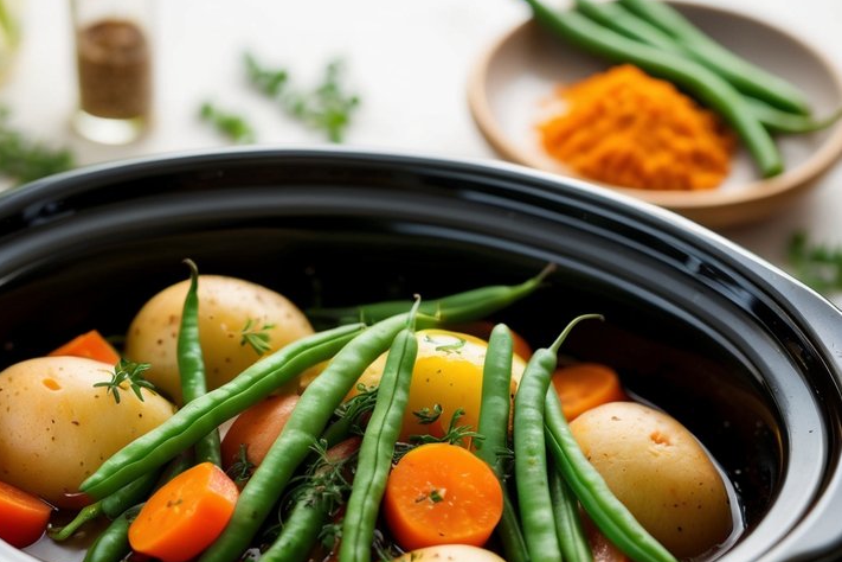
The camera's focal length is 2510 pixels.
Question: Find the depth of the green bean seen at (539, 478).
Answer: Approximately 30.3 inches.

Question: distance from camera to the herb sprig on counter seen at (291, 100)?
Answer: 46.7 inches, roughly.

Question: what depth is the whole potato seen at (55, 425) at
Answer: It's about 31.7 inches away.

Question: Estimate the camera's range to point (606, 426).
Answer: About 31.6 inches from the camera.

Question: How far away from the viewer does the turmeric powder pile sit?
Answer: It's 43.3 inches away.

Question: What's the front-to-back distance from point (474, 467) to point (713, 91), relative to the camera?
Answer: Point (713, 91) is 14.0 inches farther back.

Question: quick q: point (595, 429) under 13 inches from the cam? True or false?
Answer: false

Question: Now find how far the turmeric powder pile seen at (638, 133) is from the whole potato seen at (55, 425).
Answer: Approximately 15.0 inches.

